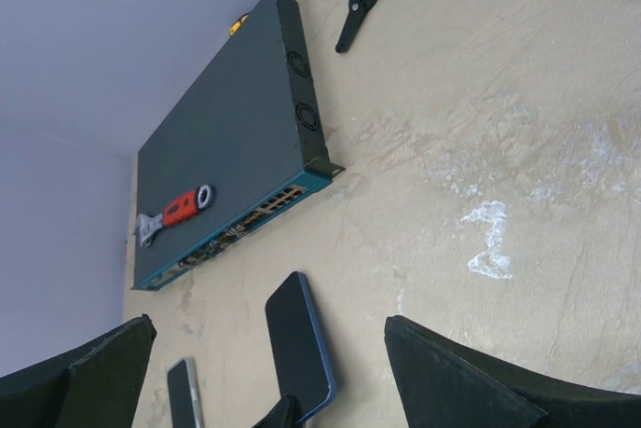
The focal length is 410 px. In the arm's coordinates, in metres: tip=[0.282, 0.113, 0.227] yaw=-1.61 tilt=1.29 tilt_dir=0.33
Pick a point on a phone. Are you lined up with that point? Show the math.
Phone: at (304, 368)
Going straight down, the gripper lands at: (517, 324)
Gap right in the image ≈ -0.190 m
Gap up in the image ≈ -0.031 m
Image right, in the arm's axes = (cos(yaw), sin(yaw)) = (cos(-1.61), sin(-1.61)) = (-0.039, -0.999)
Image up, in the arm's axes = (-sin(yaw), cos(yaw)) = (0.999, -0.039)
Move = gap right · image right + gap up · image up = -0.190 · (-0.039, -0.999) + (-0.031) · (0.999, -0.039) = (-0.024, 0.191) m
New position = tip + move = (0.282, 0.113) + (-0.024, 0.191) = (0.258, 0.304) m
Distance to move = √((-0.024)² + 0.191²) = 0.193 m
Lined up (within 0.02 m)? 0.193 ≥ 0.02, so no
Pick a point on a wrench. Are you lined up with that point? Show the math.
Wrench: at (194, 200)
Going straight down, the gripper lands at: (517, 324)
Gap right in the image ≈ -0.361 m
Gap up in the image ≈ 0.185 m
Image right, in the arm's axes = (cos(yaw), sin(yaw)) = (cos(-1.61), sin(-1.61)) = (-0.039, -0.999)
Image up, in the arm's axes = (-sin(yaw), cos(yaw)) = (0.999, -0.039)
Move = gap right · image right + gap up · image up = -0.361 · (-0.039, -0.999) + 0.185 · (0.999, -0.039) = (0.199, 0.353) m
New position = tip + move = (0.282, 0.113) + (0.199, 0.353) = (0.481, 0.466) m
Distance to move = √(0.199² + 0.353²) = 0.405 m
Lined up (within 0.02 m)? 0.405 ≥ 0.02, so no
